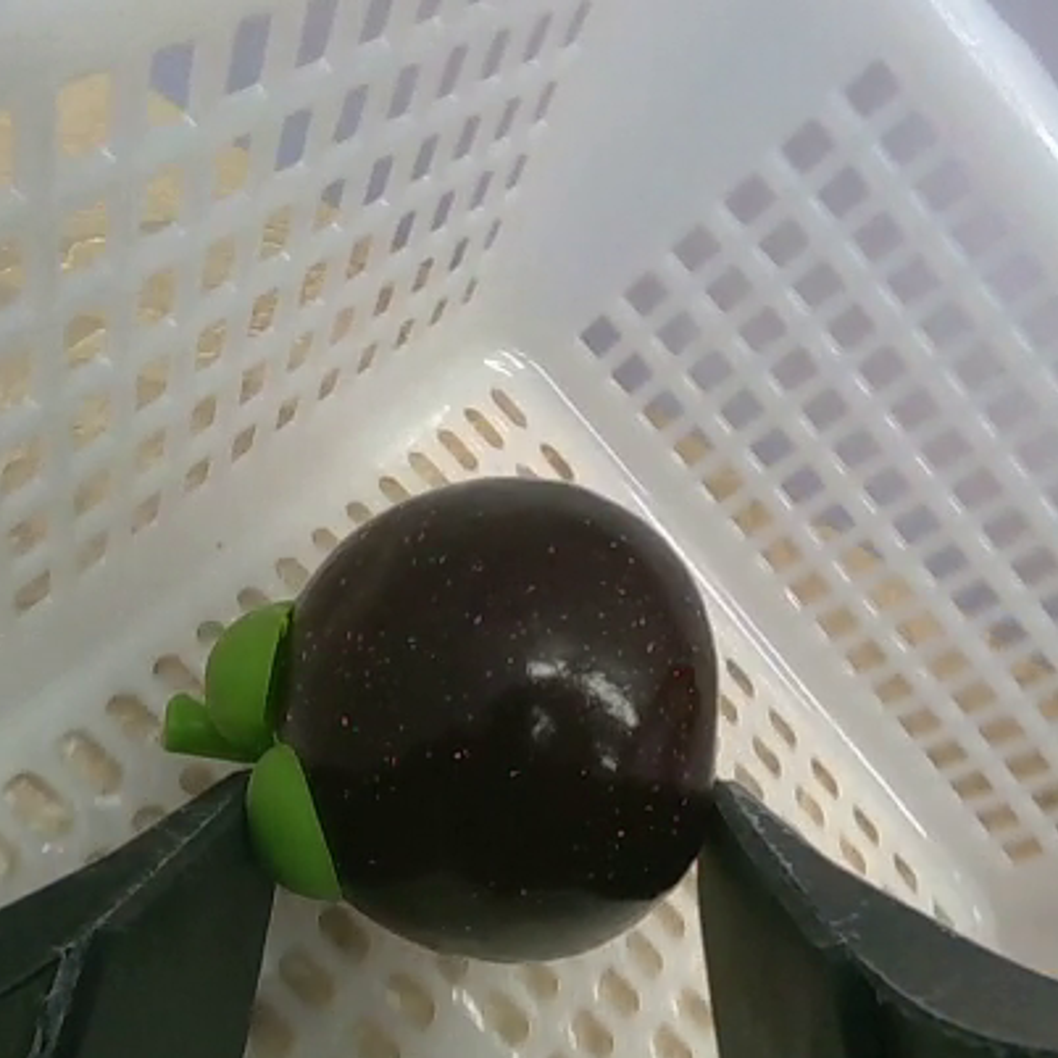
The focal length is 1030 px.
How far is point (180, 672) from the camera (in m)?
0.16
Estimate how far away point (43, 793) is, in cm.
14.7
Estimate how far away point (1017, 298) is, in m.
0.18
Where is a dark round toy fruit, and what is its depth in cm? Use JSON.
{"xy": [501, 682], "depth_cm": 11.7}
